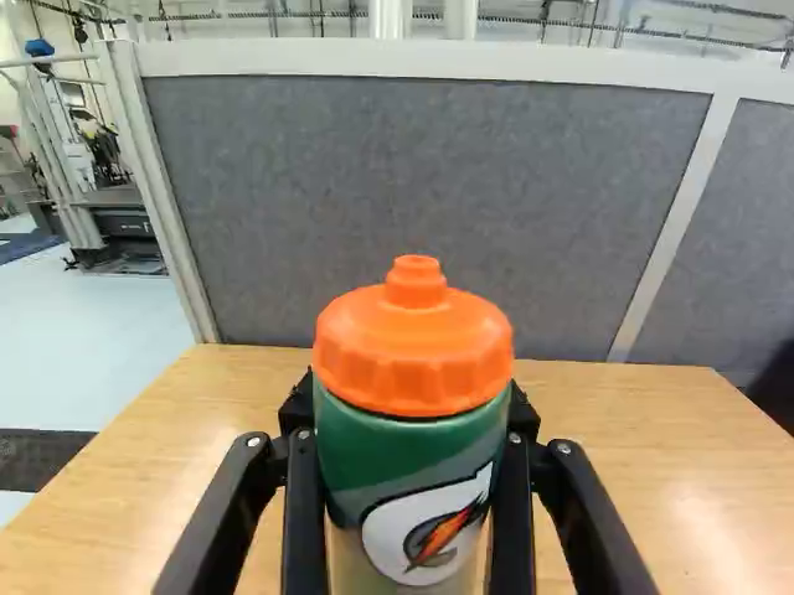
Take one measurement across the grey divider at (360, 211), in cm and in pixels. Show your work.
Physical span ~ 80.6 cm
Edges: (178, 203), (660, 226)
Apparent span = sqrt((660 - 178)**2 + (226 - 203)**2) = 483 px
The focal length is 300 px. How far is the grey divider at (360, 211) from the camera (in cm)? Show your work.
Distance from the camera = focal length * physical span / apparent span = 300 * 80.6 / 483 = 50.1 cm
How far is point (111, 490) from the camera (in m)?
0.344
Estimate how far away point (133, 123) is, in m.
0.423
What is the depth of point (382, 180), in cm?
46.8
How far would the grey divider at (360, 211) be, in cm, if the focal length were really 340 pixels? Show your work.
Distance from the camera = focal length * physical span / apparent span = 340 * 80.6 / 483 = 56.7 cm
